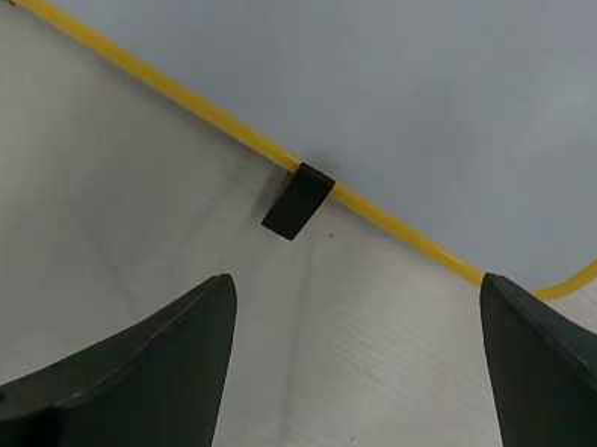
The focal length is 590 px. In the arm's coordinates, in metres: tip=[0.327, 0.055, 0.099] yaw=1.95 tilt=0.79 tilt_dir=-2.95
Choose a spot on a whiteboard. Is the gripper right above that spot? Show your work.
Whiteboard: at (491, 43)
Spot straight below the gripper: (320, 246)
Error right in the picture ≈ 0.040 m
Error up in the picture ≈ 0.066 m
Picture right, in the arm's axes = (cos(yaw), sin(yaw)) = (cos(1.95), sin(1.95)) = (-0.370, 0.929)
Picture up, in the arm's axes = (-sin(yaw), cos(yaw)) = (-0.929, -0.370)
Move = error right * picture right + error up * picture up = 0.040 * (-0.370, 0.929) + 0.066 * (-0.929, -0.370) = (-0.076, 0.013) m
Target = tip + move = (0.327, 0.055) + (-0.076, 0.013) = (0.251, 0.068) m
Distance to move = sqrt((-0.076)^2 + 0.013^2) = 0.077 m
Lined up (within 0.02 m)? 0.077 >= 0.02, so no
